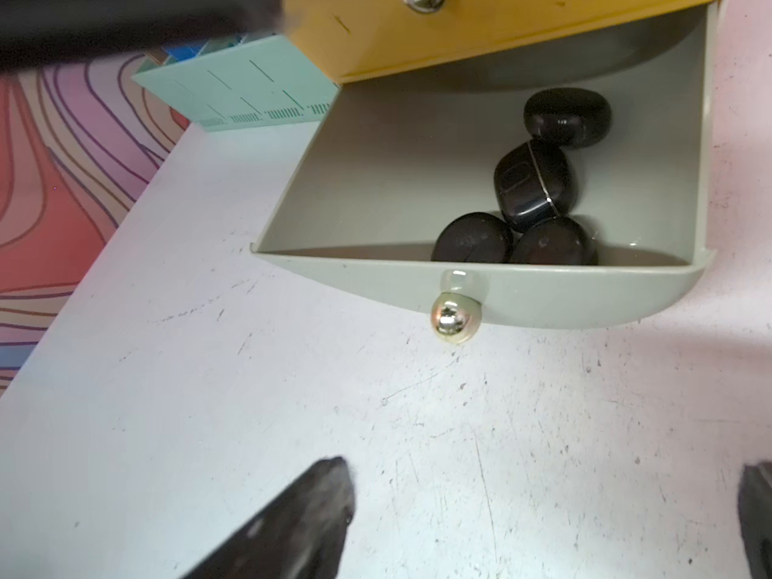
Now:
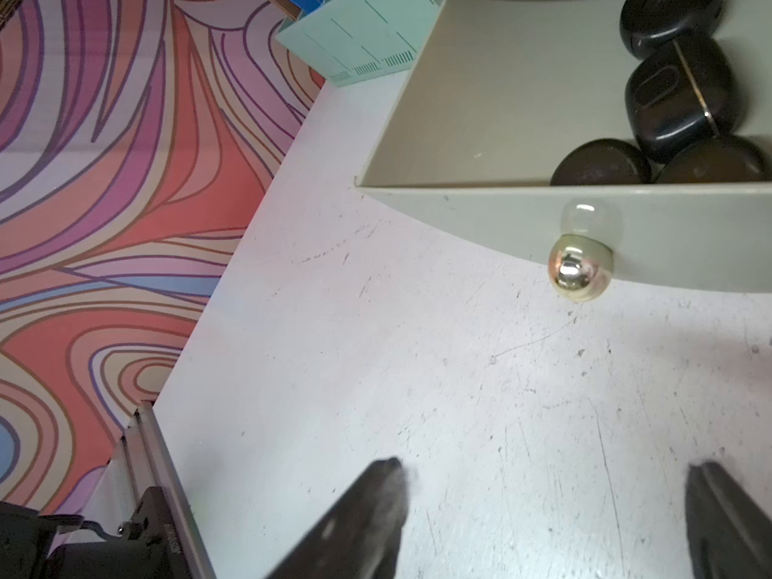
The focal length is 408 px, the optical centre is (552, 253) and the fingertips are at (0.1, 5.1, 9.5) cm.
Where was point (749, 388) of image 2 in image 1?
[585, 398]
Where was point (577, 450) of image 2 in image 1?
[460, 469]
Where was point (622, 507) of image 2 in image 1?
[495, 508]
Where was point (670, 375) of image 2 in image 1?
[531, 396]
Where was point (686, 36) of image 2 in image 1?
[537, 139]
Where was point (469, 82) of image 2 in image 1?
[363, 159]
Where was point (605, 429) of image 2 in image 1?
[482, 447]
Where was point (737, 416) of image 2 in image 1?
[576, 420]
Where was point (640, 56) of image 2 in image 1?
[505, 148]
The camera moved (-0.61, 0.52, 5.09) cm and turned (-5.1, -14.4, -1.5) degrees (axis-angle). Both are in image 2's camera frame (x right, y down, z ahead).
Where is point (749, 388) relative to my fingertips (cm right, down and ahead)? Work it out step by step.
Match in image 1: (585, 398)
Lens distortion: small
Corrected for the turn = (585, 398) rotated by (5.1, 14.4, 1.5) degrees = (687, 367)
Shift in x = 687 − 749 = -62 px
Pixels from centre = 687 − 552 = 135 px
Depth = (focal length × move right − pixels from centre × move ahead) / shift = (408 × (-0.61) − 135 × 5.09) / (-62) = (-248.88 − 687.15) / (-62) = -936.03 / (-62) = 15.1 cm
Right of the camera ≈ 7.4 cm
Down from the camera ≈ 4.7 cm
From the fingertips = (right, down, depth) − fingertips = (7.4, 4.7, 15.1) − (0.1, 5.1, 9.5) = (7.3, -0.4, 5.6) cm
Between the fingers? no
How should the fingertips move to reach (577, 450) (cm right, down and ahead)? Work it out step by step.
Match in image 1: (460, 469)
Lens distortion: small, but non-square pixels can throw off triangulation
Depth ≈ 17.8 cm
Right of the camera ≈ 1.1 cm
Down from the camera ≈ 8.0 cm
From the fingertips = (right, down, depth) − fingertips = (1.1, 8.0, 17.8) − (0.1, 5.1, 9.5) = (1.0, 2.9, 8.3) cm
Between the fingers? no
